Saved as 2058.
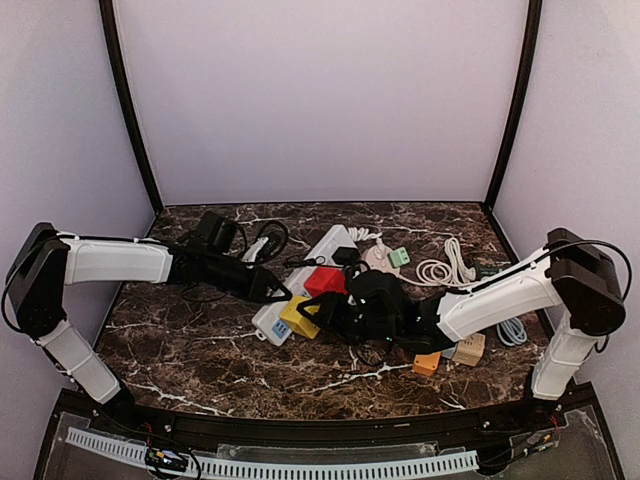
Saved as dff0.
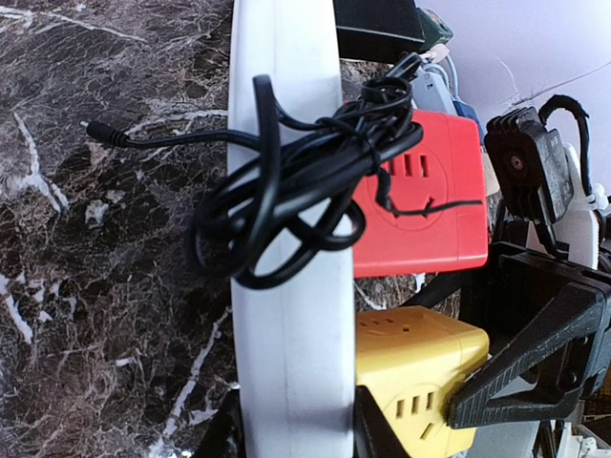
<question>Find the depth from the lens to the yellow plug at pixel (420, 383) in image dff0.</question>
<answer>9.8 centimeters</answer>
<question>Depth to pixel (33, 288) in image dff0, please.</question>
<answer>12.8 centimeters</answer>
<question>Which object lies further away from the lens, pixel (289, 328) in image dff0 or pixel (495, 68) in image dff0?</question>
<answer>Pixel (495, 68) in image dff0</answer>
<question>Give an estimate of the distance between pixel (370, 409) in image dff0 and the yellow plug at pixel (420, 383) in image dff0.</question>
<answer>3.3 centimeters</answer>
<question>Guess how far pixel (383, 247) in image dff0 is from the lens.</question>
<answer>9.9 centimeters</answer>
